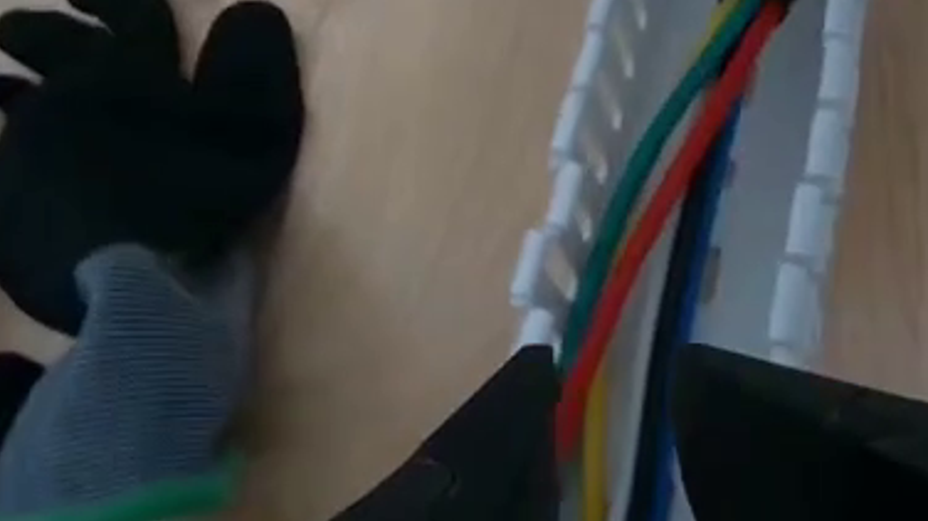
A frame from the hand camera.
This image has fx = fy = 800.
The black work glove seen at <144, 159> is the target. How far do I shift sideways and vertically to align (inches)?
Answer: Left 4.4 inches; up 0.3 inches.
Distance from the jaw tips to the black work glove seen at <144, 159> along the approach axis (inches)?
Answer: Roughly 3.8 inches.
